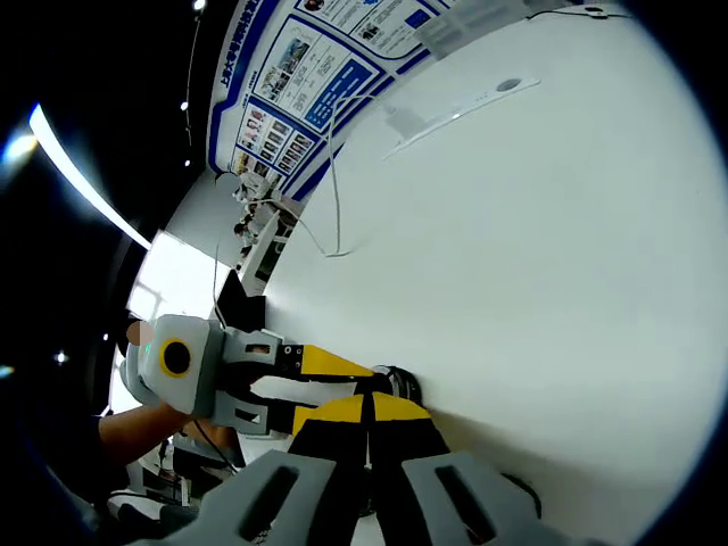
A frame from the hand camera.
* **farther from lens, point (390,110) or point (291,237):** point (291,237)
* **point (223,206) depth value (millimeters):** 3531
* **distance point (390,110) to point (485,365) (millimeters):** 353
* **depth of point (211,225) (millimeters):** 3447
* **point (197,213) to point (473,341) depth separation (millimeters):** 3180
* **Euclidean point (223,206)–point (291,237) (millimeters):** 3851
